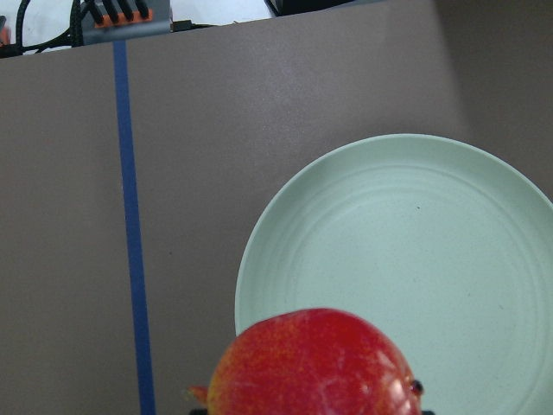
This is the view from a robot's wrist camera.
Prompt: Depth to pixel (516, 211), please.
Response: 27.5 centimeters

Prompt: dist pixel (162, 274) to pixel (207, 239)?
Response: 4.0 centimeters

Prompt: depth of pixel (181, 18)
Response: 41.5 centimeters

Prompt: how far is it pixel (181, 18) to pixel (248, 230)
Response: 26.0 centimeters

